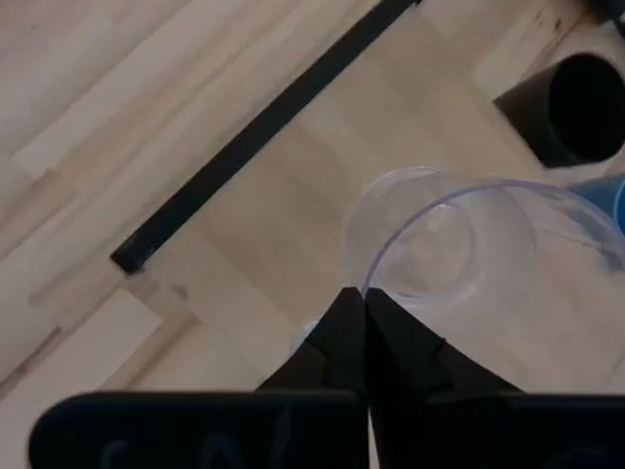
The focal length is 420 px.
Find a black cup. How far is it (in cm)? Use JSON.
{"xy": [568, 110], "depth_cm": 33.5}
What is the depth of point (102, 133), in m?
0.314
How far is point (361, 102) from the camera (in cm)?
21.7
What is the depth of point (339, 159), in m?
0.215
